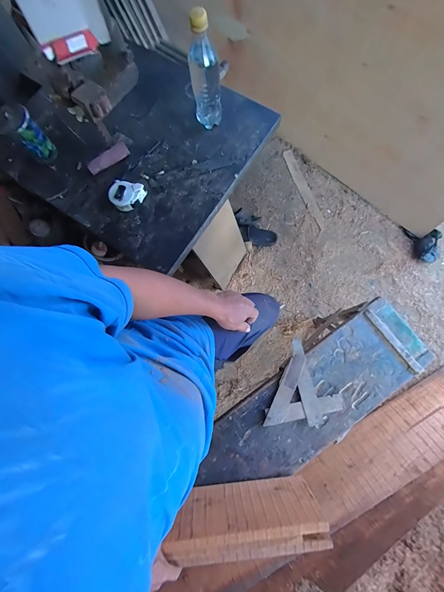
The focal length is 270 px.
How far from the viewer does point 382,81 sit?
1206 mm

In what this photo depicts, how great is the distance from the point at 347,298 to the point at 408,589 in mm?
1144

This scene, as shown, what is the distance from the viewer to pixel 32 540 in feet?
0.41

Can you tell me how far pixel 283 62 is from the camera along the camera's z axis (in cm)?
141.2

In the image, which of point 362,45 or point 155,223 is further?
point 362,45

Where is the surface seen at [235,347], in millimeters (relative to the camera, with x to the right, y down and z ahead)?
(35, 132, 696)

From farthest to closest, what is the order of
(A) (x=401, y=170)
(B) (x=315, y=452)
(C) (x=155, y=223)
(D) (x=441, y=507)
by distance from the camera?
(A) (x=401, y=170)
(D) (x=441, y=507)
(B) (x=315, y=452)
(C) (x=155, y=223)

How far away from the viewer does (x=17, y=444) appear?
13.1 centimetres

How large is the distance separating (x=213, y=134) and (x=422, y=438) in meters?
1.41

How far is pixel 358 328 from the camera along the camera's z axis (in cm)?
92.7

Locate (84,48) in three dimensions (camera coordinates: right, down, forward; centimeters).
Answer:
(-18.9, -34.1, 37.1)

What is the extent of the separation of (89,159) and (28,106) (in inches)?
10.80

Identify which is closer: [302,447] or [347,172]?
[302,447]

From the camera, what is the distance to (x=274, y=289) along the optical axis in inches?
58.12

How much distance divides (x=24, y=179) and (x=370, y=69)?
1443 mm

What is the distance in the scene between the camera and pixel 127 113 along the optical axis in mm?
683

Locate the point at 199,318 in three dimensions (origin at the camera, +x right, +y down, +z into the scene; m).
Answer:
(-0.048, 0.049, 0.577)

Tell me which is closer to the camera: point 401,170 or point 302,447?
point 302,447

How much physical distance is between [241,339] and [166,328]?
0.764 feet

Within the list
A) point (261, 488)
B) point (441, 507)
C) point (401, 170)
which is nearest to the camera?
point (261, 488)

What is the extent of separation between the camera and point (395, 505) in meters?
1.05

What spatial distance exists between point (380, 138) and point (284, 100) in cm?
57.4

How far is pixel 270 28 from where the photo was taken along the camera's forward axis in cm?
131.7
